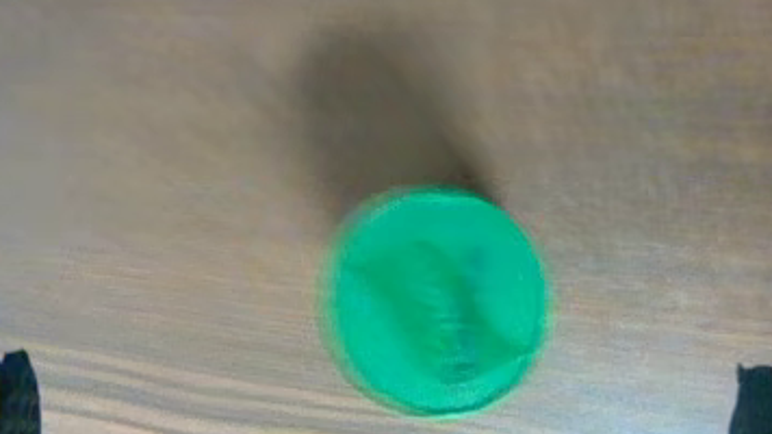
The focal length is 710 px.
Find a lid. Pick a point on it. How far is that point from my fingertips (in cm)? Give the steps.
Where the fingertips would meet: at (363, 405), depth ≈ 9.5 cm
Lid: at (436, 300), depth ≈ 20.4 cm
Forward = object depth − fingertip depth = 20.4 − 9.5 = 10.9 cm
Right of the fingertips ≈ 2.1 cm
Down from the fingertips ≈ 0.9 cm
Distance = √(forward² + right² + down²) = √(10.9² + 2.1² + 0.9²) = 11.1 cm
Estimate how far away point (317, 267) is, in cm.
29.1
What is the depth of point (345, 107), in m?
0.30
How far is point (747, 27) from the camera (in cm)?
28.1
